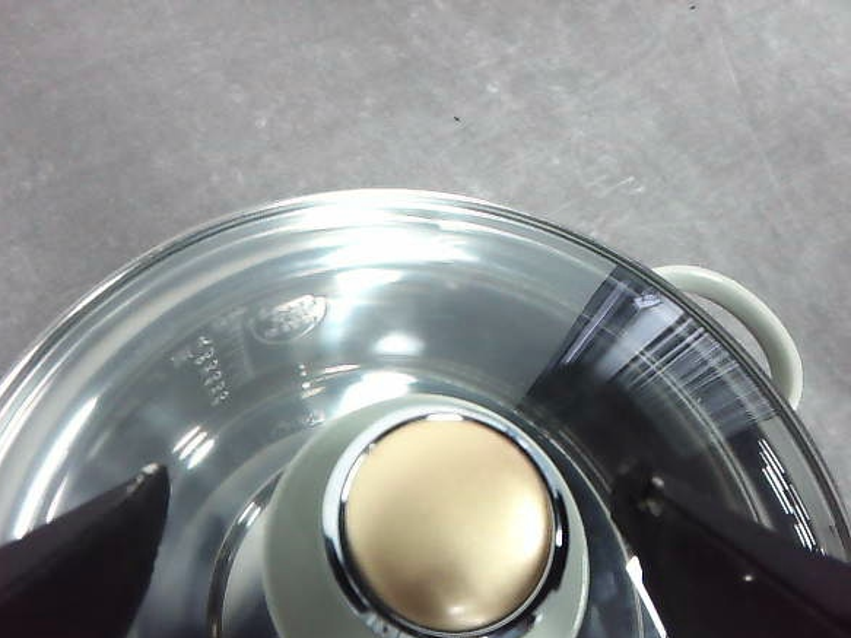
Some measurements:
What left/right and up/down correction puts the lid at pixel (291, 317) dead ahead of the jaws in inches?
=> 1.4 to the left, then 0.2 up
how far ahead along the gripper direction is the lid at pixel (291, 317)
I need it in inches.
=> 3.8
